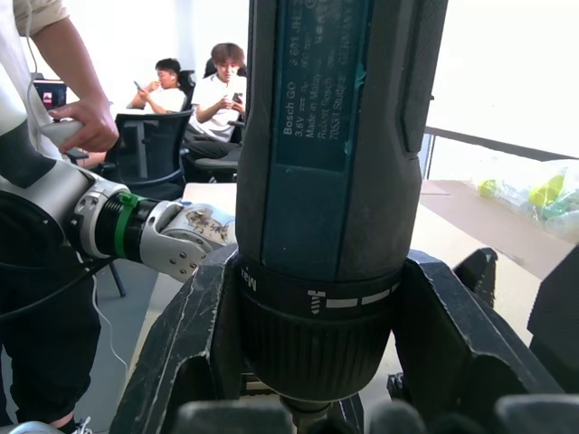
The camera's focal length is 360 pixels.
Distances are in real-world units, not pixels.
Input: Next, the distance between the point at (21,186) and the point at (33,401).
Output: Roughly 726 millimetres in a straight line.
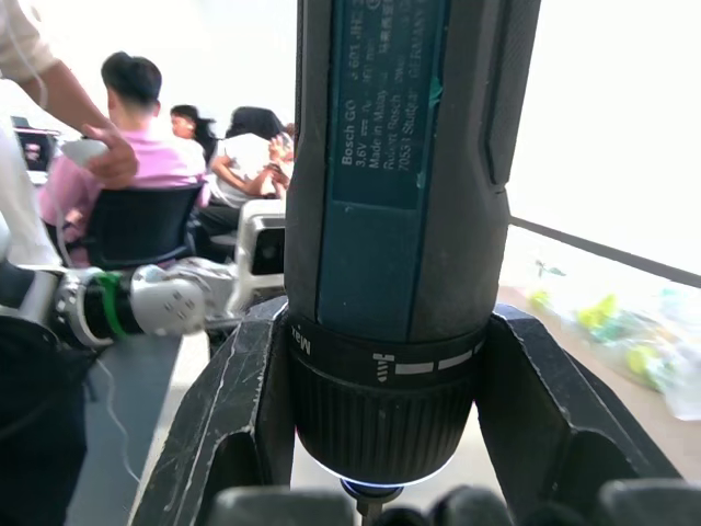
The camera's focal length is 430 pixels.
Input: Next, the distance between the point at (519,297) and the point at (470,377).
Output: Roughly 725 millimetres in a straight line.
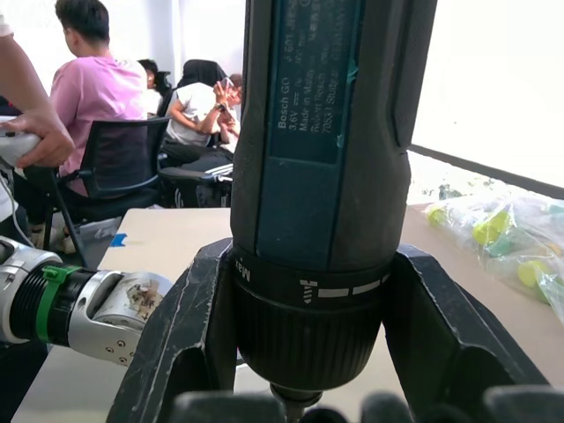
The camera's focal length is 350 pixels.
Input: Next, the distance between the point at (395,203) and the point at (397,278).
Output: Roughly 21 millimetres in a straight line.
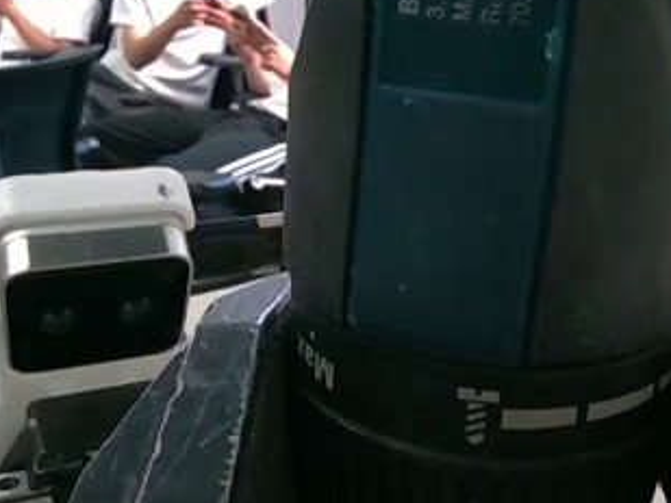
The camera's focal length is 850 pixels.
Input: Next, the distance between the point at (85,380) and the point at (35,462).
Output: Roughly 22 millimetres in a straight line.
